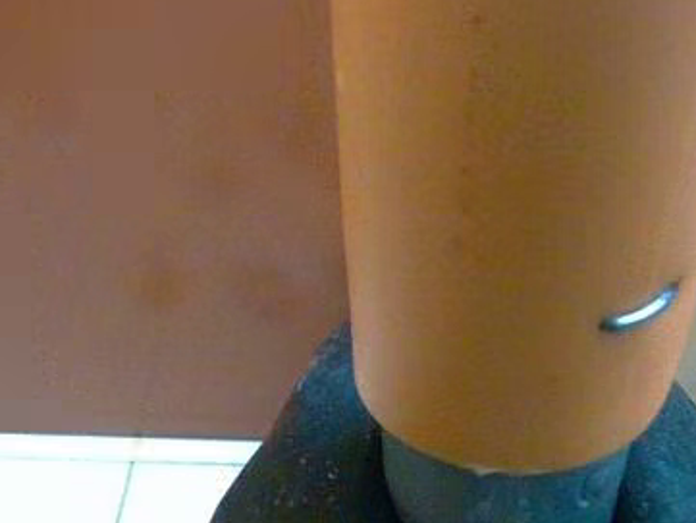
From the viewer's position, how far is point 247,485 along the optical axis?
0.07 metres

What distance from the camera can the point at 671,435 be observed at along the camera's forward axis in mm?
65

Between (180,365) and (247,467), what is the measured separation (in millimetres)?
903

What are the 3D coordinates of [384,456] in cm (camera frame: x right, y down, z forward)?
(0.3, 1.7, 6.6)

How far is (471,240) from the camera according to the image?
0.198 ft

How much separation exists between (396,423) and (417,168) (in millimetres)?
20

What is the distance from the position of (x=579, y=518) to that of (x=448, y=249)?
24 mm

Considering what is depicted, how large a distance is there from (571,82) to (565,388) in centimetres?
2.2

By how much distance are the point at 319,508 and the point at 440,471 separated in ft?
0.03

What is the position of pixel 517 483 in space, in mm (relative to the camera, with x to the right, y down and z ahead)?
(13, 17, 59)

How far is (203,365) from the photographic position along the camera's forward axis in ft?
3.12

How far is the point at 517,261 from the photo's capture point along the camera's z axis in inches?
2.35

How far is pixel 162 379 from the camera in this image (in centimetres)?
96.0

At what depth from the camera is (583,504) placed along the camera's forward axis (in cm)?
6.0

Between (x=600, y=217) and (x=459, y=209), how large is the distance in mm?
11

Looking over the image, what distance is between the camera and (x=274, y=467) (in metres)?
0.07

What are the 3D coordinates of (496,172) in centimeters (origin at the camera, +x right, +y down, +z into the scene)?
(1.1, -0.6, 5.8)

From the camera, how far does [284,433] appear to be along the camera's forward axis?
2.78 inches
